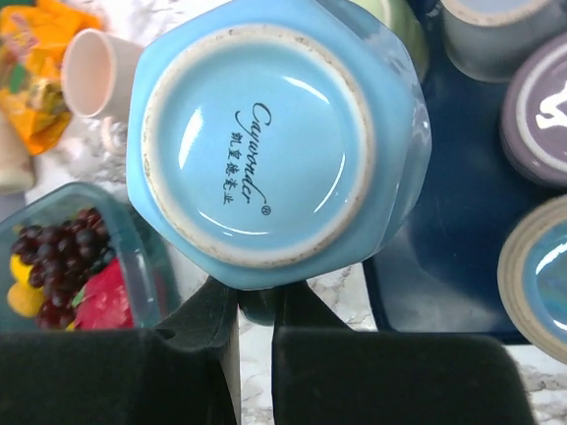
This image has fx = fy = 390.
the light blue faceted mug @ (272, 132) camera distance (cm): 7
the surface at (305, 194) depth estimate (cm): 7
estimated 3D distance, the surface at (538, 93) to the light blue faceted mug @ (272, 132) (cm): 19
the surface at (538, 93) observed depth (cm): 20
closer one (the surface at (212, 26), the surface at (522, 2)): surface at (212, 26)
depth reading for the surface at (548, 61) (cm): 20
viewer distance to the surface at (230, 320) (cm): 9
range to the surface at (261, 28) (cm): 7
